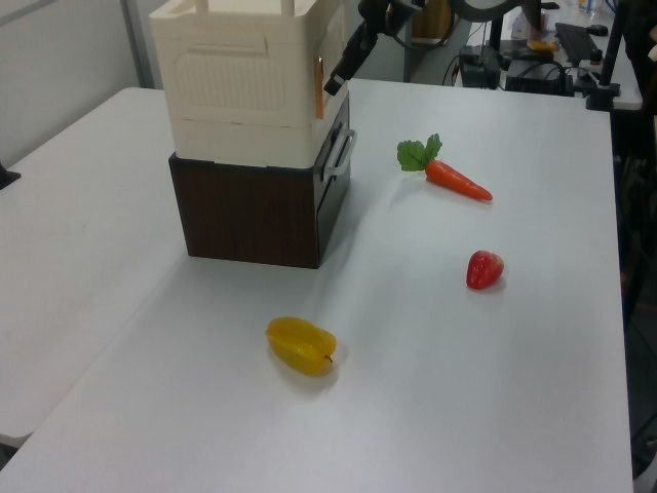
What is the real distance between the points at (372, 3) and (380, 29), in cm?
3.8
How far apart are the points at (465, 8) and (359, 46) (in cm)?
17.6
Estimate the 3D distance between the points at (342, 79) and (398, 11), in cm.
13.2
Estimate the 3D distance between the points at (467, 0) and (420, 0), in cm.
12.6
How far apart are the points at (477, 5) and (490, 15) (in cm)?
2.5
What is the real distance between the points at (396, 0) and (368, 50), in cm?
8.1
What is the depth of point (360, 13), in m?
0.93
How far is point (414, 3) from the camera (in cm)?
90.2
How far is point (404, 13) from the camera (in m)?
0.92
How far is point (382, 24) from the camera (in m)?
0.93
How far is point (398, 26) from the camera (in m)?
0.94
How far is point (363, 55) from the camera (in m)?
0.93
